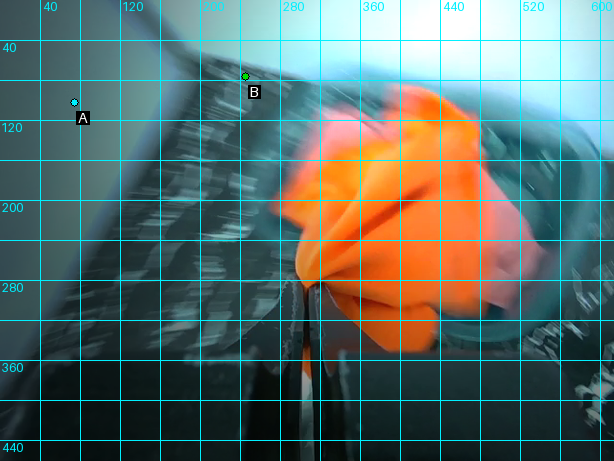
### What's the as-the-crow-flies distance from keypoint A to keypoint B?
Roughly 26.7 centimeters.

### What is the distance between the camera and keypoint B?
The depth is 60.7 centimeters.

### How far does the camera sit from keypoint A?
57.7 centimeters or so.

